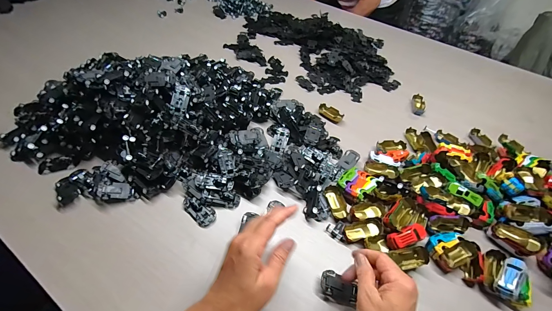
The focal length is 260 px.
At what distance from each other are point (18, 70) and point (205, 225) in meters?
0.93

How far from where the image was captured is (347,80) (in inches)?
28.75

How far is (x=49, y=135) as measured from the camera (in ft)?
1.65

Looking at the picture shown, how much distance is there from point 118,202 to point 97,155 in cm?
12.7

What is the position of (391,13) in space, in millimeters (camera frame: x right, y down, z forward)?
(582, -718, 1322)

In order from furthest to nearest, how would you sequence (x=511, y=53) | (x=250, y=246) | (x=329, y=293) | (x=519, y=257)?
(x=511, y=53) > (x=519, y=257) > (x=329, y=293) > (x=250, y=246)

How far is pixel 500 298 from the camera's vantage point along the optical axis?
0.39 metres

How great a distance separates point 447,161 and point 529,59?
1.60 m

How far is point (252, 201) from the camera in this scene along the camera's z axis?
0.47 meters

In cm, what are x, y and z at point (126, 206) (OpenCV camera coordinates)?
(-25.5, 8.8, 44.7)

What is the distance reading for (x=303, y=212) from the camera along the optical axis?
46.2 cm

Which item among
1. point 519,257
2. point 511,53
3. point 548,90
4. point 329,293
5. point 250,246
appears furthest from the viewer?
point 511,53

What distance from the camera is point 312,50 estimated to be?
82.4 cm

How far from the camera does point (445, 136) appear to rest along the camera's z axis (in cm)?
61.6

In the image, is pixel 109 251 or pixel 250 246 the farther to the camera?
pixel 109 251

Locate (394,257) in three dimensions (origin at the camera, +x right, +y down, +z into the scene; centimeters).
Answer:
(18.6, 16.0, 41.1)

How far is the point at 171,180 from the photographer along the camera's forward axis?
465 millimetres

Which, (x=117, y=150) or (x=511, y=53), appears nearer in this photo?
(x=117, y=150)

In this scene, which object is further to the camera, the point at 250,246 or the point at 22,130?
the point at 22,130

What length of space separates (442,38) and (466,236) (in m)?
2.01

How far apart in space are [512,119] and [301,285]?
0.78 m

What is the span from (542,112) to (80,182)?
45.36 inches

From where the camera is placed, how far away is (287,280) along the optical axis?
387 mm
